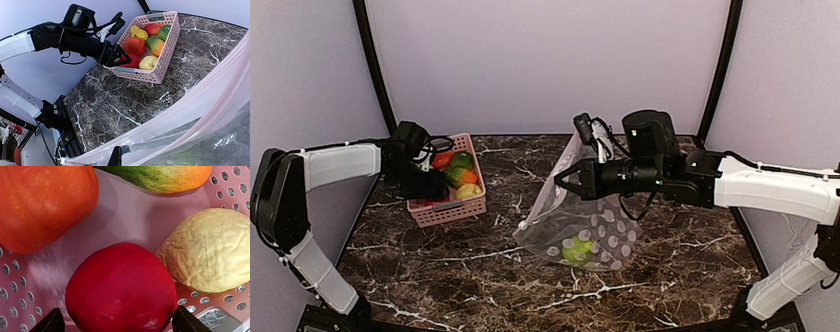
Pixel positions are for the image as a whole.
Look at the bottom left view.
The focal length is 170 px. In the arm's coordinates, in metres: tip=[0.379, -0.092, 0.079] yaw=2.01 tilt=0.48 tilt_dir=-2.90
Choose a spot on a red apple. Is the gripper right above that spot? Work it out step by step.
Red apple: pixel (119, 295)
Where the gripper would land: (118, 316)
Offset right in the image ~ 0.000 m
Offset up in the image ~ 0.018 m
Image right, in the arm's axes = (cos(yaw), sin(yaw)) = (cos(2.01), sin(2.01)) = (-0.425, 0.905)
Image up, in the arm's axes = (-sin(yaw), cos(yaw)) = (-0.905, -0.425)
Move = offset right * image right + offset up * image up = 0.000 * (-0.425, 0.905) + 0.018 * (-0.905, -0.425) = (-0.016, -0.008) m
New position = tip + move = (0.379, -0.092) + (-0.016, -0.008) = (0.363, -0.100) m
Length of the move = sqrt((-0.016)**2 + (-0.008)**2) = 0.018 m
Lined up (within 0.02 m)? 0.018 < 0.02, so yes
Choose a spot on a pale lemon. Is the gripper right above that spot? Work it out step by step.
Pale lemon: pixel (215, 249)
Where the gripper would land: (118, 316)
Offset right in the image ~ 0.061 m
Offset up in the image ~ 0.038 m
Image right, in the arm's axes = (cos(yaw), sin(yaw)) = (cos(2.01), sin(2.01)) = (-0.425, 0.905)
Image up, in the arm's axes = (-sin(yaw), cos(yaw)) = (-0.905, -0.425)
Move = offset right * image right + offset up * image up = 0.061 * (-0.425, 0.905) + 0.038 * (-0.905, -0.425) = (-0.060, 0.039) m
New position = tip + move = (0.379, -0.092) + (-0.060, 0.039) = (0.319, -0.053) m
Length of the move = sqrt((-0.060)**2 + 0.039**2) = 0.072 m
Lined up (within 0.02 m)? 0.072 >= 0.02, so no
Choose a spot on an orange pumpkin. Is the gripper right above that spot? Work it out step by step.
Orange pumpkin: pixel (38, 195)
Where the gripper would land: (118, 316)
Offset right in the image ~ -0.039 m
Offset up in the image ~ 0.067 m
Image right, in the arm's axes = (cos(yaw), sin(yaw)) = (cos(2.01), sin(2.01)) = (-0.425, 0.905)
Image up, in the arm's axes = (-sin(yaw), cos(yaw)) = (-0.905, -0.425)
Move = offset right * image right + offset up * image up = -0.039 * (-0.425, 0.905) + 0.067 * (-0.905, -0.425) = (-0.044, -0.064) m
New position = tip + move = (0.379, -0.092) + (-0.044, -0.064) = (0.335, -0.156) m
Length of the move = sqrt((-0.044)**2 + (-0.064)**2) = 0.078 m
Lined up (within 0.02 m)? 0.078 >= 0.02, so no
